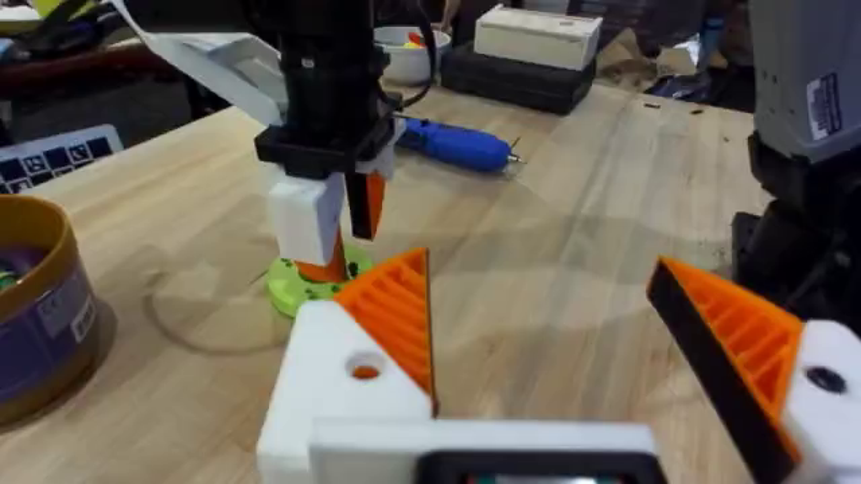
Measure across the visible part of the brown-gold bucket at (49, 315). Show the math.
Actual size ≈ 13.3 cm
Edge pixels: (49, 202), (49, 402)
Size in pixels = 402 - 202 = 200 px
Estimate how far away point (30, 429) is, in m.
0.306
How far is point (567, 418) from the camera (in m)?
0.330
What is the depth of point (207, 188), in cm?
55.1
